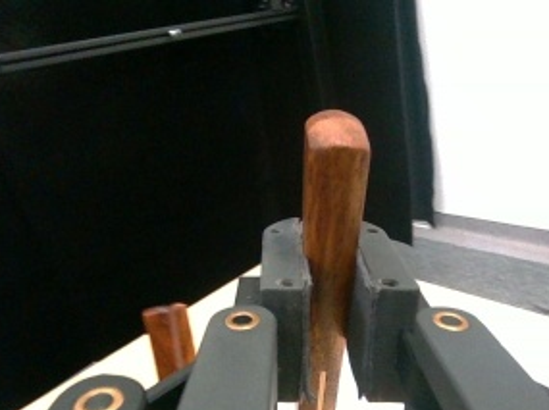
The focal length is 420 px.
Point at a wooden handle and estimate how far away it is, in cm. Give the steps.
Pixel: (164, 318)
Opposite edges: (151, 344), (191, 336)
Apparent span = √((191 − 151)² + (344 − 336)²) = 41 px
Real span ≈ 2.3 cm
Depth = focal length × real span / apparent span = 420 × 2.3 / 41 = 23.6 cm
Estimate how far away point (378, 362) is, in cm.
8.0
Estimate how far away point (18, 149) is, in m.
0.960
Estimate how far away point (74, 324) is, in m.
1.111
